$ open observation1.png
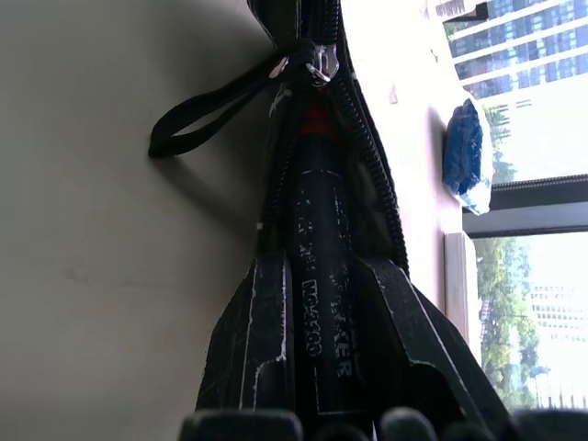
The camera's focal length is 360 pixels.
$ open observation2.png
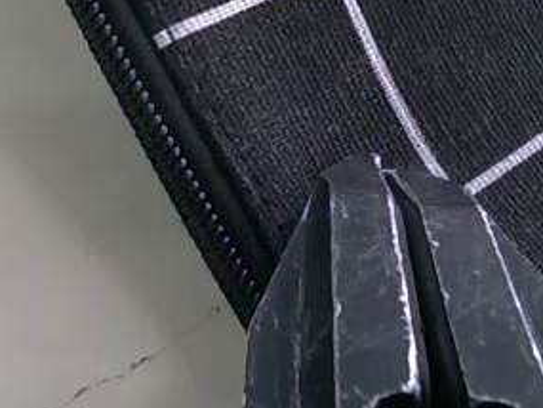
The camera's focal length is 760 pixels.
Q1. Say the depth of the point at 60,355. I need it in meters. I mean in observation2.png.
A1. Maybe 0.110 meters.

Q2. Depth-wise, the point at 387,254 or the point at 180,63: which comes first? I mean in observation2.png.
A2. Looks like the point at 387,254.

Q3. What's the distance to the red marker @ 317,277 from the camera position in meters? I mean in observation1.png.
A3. Estimated at 0.081 meters.

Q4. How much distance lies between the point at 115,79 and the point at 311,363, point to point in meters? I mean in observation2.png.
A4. approx 0.050 meters

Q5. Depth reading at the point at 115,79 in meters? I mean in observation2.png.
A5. The depth is 0.097 meters.

